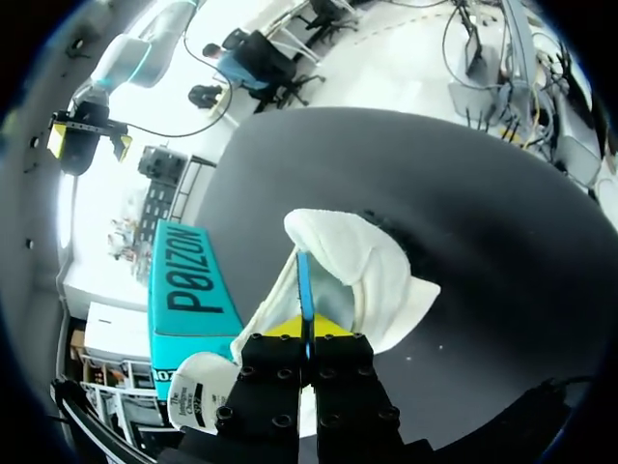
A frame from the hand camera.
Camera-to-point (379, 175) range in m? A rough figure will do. The distance from the camera to point (379, 175) is 0.20 metres.
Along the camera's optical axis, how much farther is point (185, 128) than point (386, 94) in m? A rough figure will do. The distance from the camera to point (185, 128) exceeds that to point (386, 94) by 0.96 metres.
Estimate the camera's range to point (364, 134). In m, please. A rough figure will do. The distance between the camera and point (364, 134) comes out to 0.23 metres.
